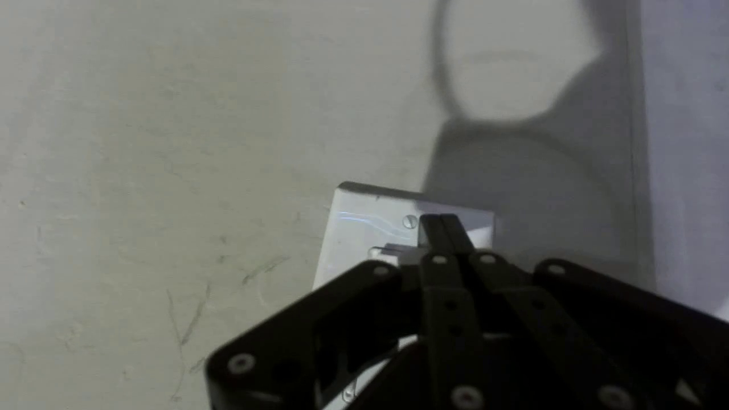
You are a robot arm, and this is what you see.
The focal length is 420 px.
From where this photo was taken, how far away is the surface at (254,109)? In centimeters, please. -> 23.6cm
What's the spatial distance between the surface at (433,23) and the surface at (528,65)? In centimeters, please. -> 6.2cm
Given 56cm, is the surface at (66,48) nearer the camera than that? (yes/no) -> yes
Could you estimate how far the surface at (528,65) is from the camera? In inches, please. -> 9.5in
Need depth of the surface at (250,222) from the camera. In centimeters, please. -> 21.2cm
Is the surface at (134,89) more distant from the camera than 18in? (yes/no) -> no
